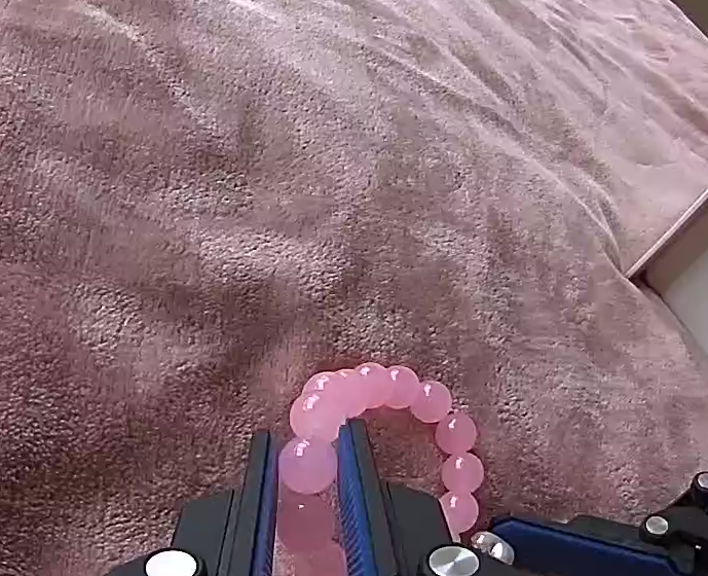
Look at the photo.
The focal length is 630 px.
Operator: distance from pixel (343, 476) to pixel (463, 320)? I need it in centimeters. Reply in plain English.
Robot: The 3D distance between pixel (343, 476) and pixel (463, 320) comes to 10.4cm.
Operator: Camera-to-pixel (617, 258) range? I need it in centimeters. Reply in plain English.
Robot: Pixel (617, 258) has a depth from the camera of 29.3cm.
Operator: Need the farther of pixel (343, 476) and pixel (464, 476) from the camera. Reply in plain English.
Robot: Looking at pixel (343, 476) and pixel (464, 476), the one further back is pixel (464, 476).
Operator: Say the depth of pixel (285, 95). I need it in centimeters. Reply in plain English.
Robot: In camera coordinates, pixel (285, 95) has a depth of 21.8cm.
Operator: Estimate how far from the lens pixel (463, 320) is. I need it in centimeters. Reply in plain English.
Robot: The distance from the camera to pixel (463, 320) is 20.3cm.
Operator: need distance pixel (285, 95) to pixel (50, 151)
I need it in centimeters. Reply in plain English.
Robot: The 3D distance between pixel (285, 95) and pixel (50, 151) comes to 9.2cm.
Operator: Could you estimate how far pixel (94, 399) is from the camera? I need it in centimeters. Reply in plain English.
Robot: Along the camera's viewing axis, pixel (94, 399) is 12.5cm out.
